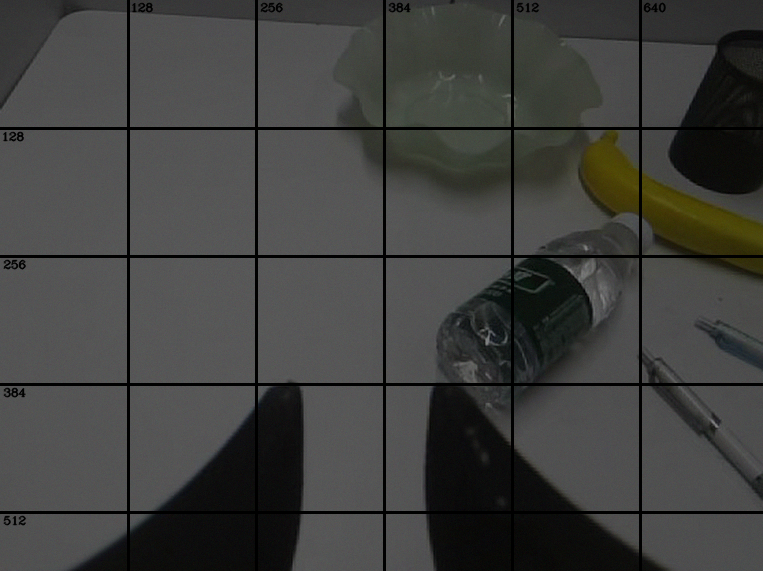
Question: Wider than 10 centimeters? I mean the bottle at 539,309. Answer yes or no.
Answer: No

